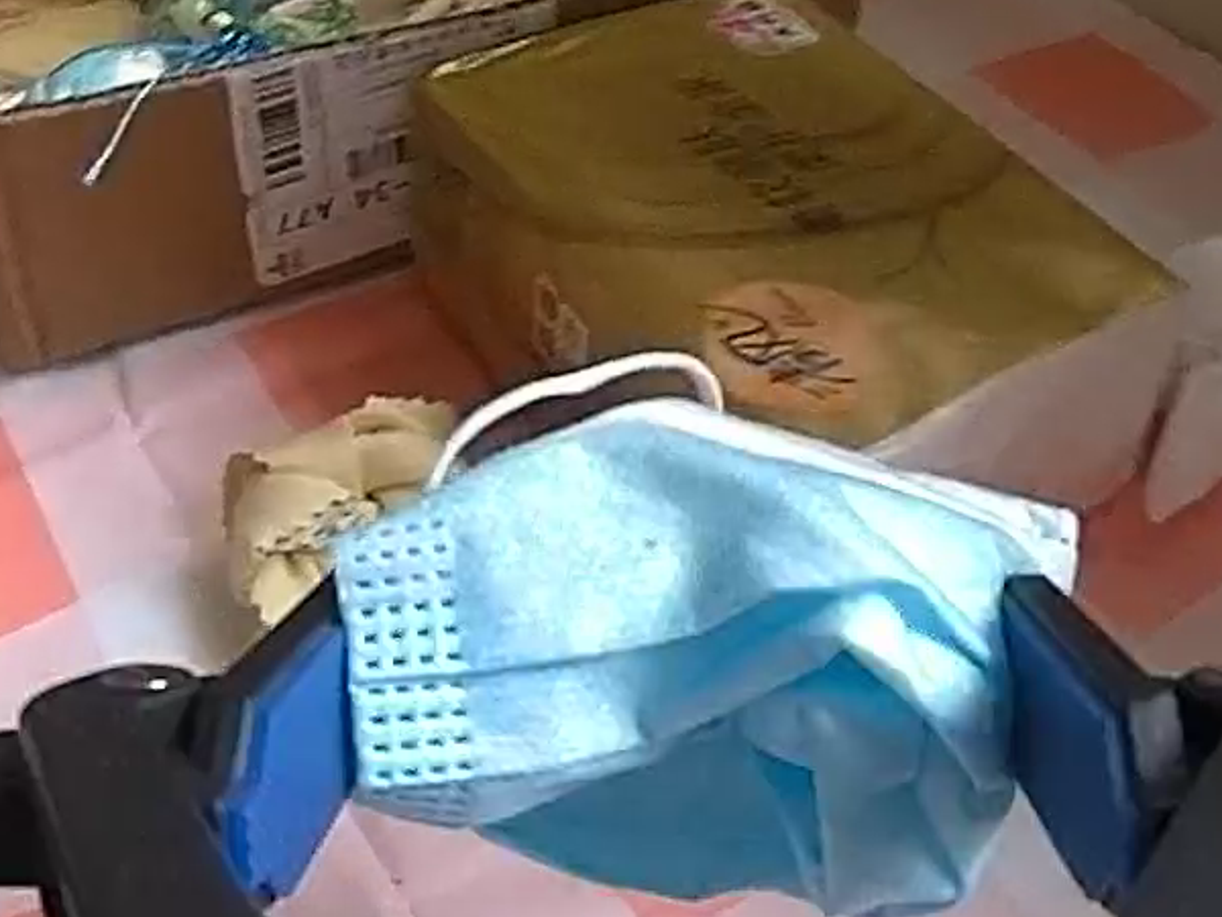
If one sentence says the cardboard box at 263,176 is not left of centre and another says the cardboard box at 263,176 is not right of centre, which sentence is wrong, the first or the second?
the first
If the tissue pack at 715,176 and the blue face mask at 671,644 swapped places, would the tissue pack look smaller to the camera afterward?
no
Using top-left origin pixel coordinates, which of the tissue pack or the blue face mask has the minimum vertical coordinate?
the tissue pack
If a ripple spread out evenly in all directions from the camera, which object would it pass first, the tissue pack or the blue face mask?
the blue face mask
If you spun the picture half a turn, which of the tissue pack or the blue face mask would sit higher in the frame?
the blue face mask
